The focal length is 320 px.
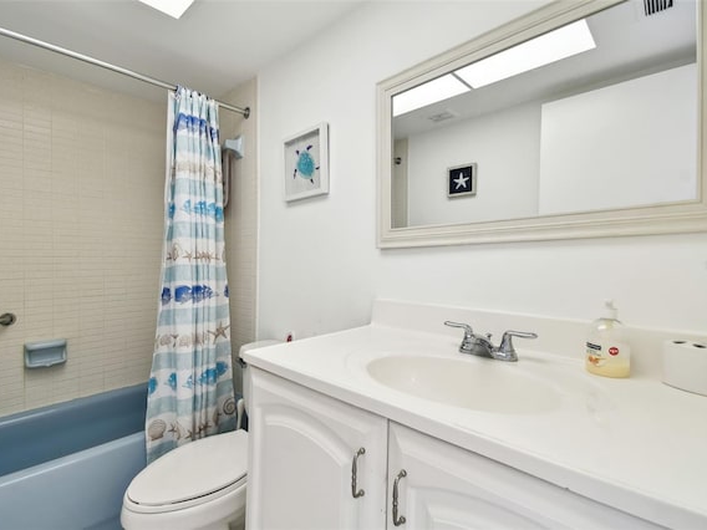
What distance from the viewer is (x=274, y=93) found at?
1.73 m

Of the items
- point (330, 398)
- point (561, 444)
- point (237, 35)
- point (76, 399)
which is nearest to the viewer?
point (561, 444)

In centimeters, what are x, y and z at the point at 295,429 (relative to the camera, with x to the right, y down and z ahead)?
(-14, 39, 76)

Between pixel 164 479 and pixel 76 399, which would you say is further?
pixel 76 399

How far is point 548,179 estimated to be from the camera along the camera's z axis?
90cm

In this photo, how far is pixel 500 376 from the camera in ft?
2.72

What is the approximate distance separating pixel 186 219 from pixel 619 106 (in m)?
1.67

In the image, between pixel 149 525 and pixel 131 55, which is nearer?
pixel 149 525

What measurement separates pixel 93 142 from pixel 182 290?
120 cm

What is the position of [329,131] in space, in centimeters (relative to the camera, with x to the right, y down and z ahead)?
(-11, -60, 144)

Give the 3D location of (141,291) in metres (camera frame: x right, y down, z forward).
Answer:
(-1.38, 0.17, 2.10)

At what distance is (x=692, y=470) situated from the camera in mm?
388

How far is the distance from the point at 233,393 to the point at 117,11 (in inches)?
73.1

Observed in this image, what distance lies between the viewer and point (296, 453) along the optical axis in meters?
0.75

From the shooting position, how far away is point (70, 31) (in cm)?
148

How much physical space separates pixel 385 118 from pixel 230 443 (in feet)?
4.70

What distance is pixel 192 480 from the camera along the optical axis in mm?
1093

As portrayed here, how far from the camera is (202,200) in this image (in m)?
1.65

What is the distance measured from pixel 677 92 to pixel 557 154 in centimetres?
25

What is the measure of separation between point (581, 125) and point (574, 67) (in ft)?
0.53

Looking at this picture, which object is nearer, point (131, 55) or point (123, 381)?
point (131, 55)

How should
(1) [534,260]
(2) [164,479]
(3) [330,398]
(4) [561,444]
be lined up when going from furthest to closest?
(2) [164,479]
(1) [534,260]
(3) [330,398]
(4) [561,444]

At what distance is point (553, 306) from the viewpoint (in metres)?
0.89
